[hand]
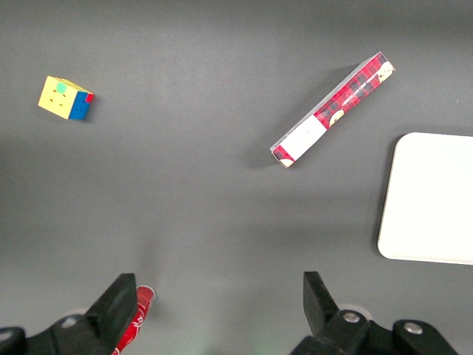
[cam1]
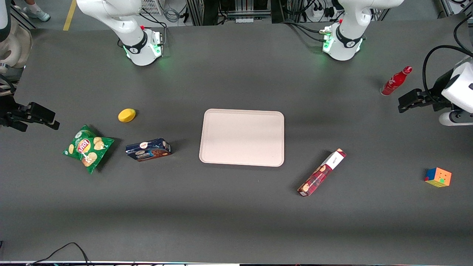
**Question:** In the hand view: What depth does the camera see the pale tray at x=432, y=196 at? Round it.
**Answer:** I'd estimate 58 cm.

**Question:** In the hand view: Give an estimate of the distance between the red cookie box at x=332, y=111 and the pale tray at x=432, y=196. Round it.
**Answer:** ~31 cm

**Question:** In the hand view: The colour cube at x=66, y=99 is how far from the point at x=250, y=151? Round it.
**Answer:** About 34 cm.

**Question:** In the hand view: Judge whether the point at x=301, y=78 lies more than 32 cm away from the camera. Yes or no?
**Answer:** yes

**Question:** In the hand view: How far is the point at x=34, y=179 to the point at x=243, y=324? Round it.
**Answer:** Roughly 54 cm in a straight line.

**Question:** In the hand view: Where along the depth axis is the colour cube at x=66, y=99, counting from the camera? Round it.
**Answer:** That's 49 cm.

